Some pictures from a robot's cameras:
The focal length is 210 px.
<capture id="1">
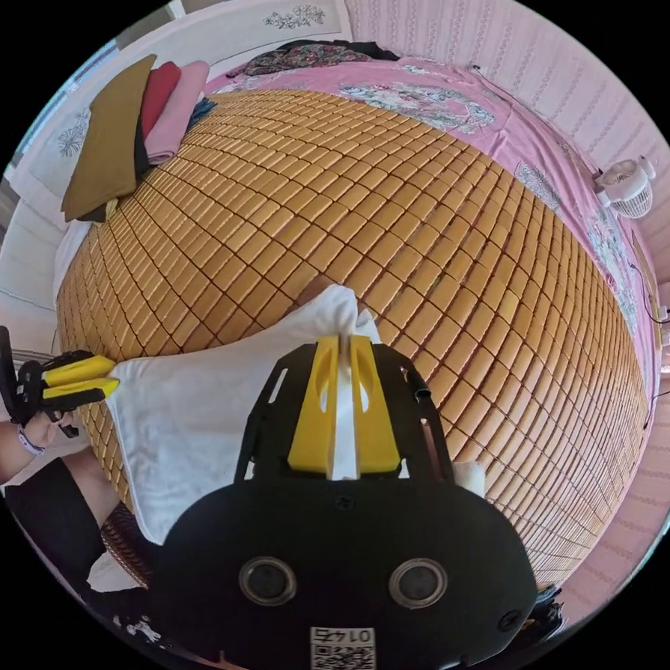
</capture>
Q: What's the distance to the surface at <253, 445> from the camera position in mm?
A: 64 millimeters
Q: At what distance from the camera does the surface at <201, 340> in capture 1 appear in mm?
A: 205 millimeters
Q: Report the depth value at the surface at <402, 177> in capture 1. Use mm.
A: 228 millimeters
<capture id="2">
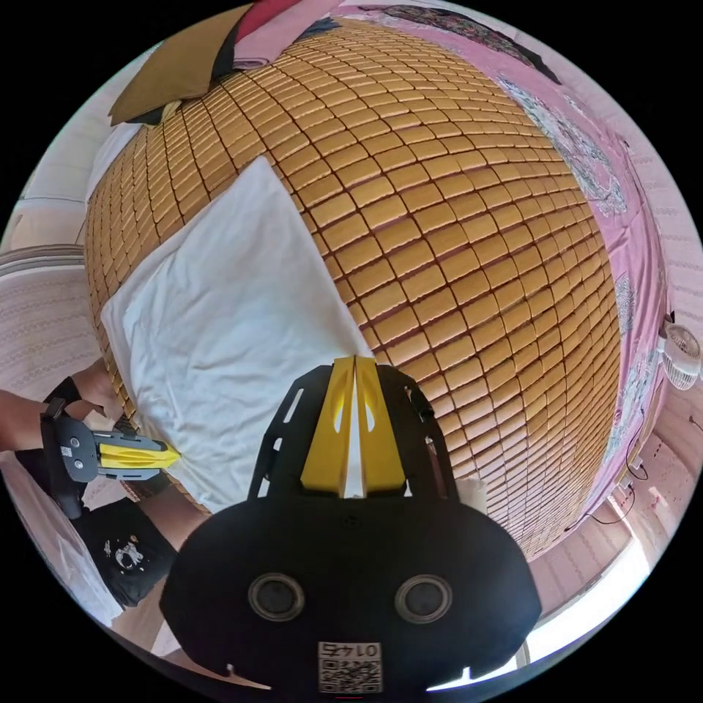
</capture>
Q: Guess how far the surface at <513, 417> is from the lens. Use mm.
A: 207 millimeters
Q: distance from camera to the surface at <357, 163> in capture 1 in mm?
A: 237 millimeters
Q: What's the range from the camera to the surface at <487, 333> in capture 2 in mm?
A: 186 millimeters
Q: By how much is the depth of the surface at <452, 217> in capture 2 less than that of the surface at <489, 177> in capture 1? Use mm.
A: 68 millimeters
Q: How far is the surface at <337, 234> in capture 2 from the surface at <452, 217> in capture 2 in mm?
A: 114 millimeters
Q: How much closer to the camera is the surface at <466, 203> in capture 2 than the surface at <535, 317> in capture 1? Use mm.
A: 33 millimeters
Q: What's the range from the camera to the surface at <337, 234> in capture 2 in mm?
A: 168 millimeters
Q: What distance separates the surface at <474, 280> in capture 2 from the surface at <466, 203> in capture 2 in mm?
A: 83 millimeters
